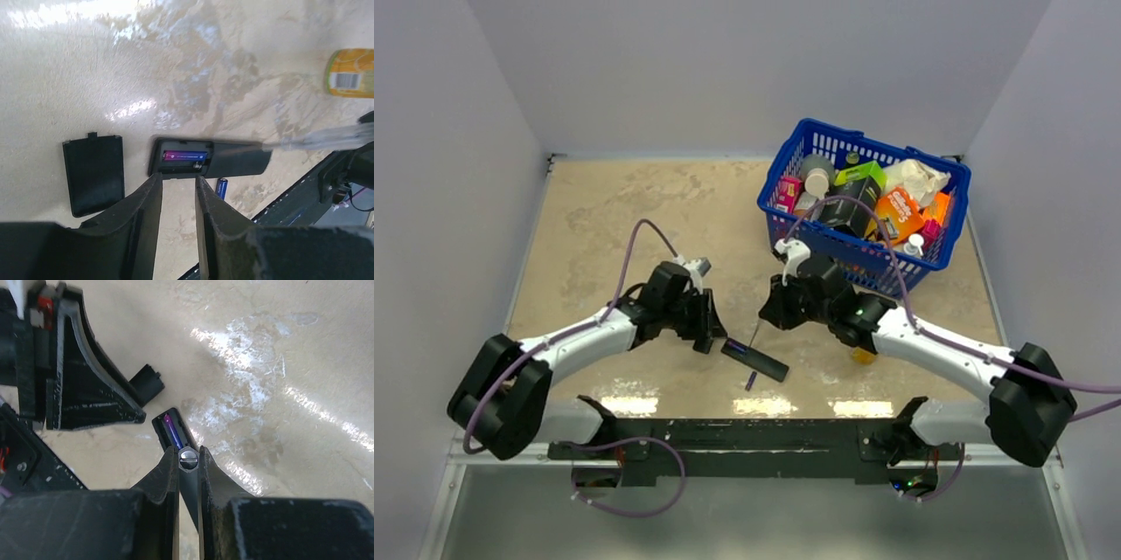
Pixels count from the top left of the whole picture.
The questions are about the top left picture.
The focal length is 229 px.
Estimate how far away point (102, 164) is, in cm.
16.1
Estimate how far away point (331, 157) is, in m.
0.401
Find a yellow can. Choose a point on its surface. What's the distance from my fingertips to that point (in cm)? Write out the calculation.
Where the fingertips would meet: at (178, 179), depth ~ 14.8 cm
Yellow can: at (349, 72), depth ~ 28.9 cm
Forward = object depth - fingertip depth = 28.9 - 14.8 = 14.1 cm
Right of the fingertips ~ 21.2 cm
Down from the fingertips ~ -11.4 cm
Straight-line distance = sqrt(forward**2 + right**2 + down**2) = sqrt(14.1**2 + 21.2**2 + (-11.4)**2) = 27.9 cm
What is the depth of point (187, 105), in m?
0.196
